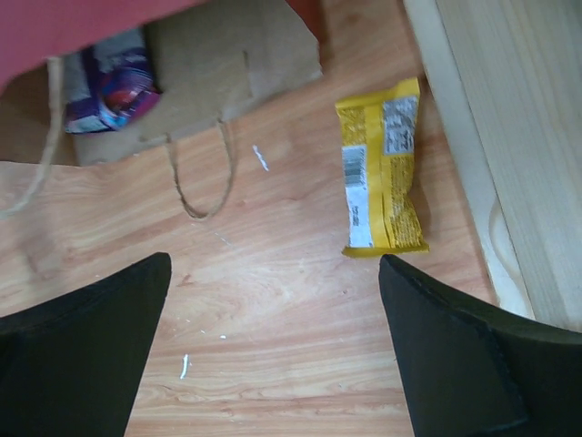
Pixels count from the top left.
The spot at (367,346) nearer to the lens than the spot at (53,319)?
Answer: nope
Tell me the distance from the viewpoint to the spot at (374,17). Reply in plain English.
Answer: Around 0.266 meters.
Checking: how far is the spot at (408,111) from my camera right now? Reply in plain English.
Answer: Close to 0.248 meters.
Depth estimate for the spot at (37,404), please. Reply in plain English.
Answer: Approximately 0.072 meters.
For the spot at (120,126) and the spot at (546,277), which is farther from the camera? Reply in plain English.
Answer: The spot at (120,126), I'd say.
